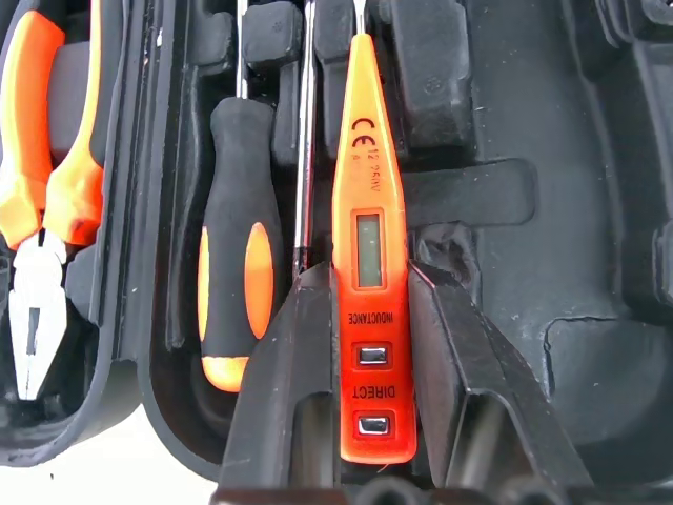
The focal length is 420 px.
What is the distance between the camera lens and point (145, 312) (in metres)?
0.109

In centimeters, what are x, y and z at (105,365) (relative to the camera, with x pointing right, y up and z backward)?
(-6.0, -3.0, -10.9)

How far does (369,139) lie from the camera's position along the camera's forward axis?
3.81 inches

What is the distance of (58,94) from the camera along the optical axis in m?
0.140

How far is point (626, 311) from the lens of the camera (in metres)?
0.102

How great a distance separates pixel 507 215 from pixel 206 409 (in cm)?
9.6

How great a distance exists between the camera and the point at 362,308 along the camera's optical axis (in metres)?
0.088

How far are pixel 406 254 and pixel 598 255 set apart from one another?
0.054 metres

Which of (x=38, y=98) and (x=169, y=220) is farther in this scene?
(x=38, y=98)

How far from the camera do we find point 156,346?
0.356 ft

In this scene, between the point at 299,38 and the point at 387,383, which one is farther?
the point at 299,38

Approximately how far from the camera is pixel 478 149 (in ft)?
0.380

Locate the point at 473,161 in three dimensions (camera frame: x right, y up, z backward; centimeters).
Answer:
(3.8, 2.5, -11.5)

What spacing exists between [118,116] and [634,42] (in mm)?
137

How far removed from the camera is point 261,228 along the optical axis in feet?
0.361

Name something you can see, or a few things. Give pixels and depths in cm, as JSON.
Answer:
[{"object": "black tool case", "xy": [505, 138], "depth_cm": 11.5}, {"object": "pliers", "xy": [37, 305], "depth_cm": 12.3}, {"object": "orange tester pen", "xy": [368, 242], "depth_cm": 9.1}]

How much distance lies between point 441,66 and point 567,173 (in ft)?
0.145

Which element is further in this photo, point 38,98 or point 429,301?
point 38,98
